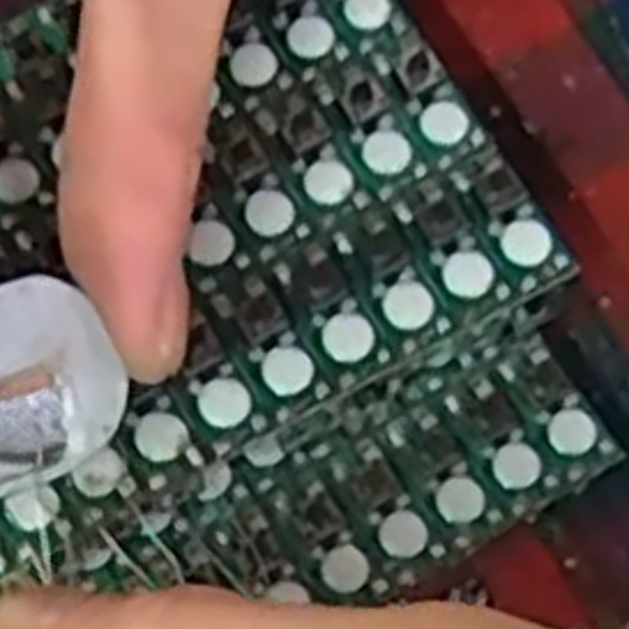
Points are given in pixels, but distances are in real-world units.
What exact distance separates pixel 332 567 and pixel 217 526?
1.7 centimetres

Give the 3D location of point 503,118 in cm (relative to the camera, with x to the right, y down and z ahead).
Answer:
(3.1, -3.2, 25.0)

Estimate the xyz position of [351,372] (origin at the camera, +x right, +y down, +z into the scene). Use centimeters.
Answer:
(0.5, 0.8, 20.3)

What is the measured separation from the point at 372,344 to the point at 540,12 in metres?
0.081

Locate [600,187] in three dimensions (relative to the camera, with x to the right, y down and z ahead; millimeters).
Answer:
(46, -20, 243)

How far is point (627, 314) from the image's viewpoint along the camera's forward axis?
23.5cm

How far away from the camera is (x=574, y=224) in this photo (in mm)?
241

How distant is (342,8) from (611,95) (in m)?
0.052

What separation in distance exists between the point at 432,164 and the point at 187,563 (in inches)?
2.59

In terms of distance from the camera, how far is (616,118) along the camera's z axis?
0.249 m

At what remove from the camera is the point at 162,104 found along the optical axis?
0.176m

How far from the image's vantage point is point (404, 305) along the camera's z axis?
206 millimetres

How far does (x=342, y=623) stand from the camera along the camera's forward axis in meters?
0.144

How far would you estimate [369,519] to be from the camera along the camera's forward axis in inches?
8.23

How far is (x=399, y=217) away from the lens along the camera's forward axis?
0.212 metres

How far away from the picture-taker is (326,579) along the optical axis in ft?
0.678

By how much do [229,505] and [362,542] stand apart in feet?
0.064

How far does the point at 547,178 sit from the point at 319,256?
5.4 centimetres
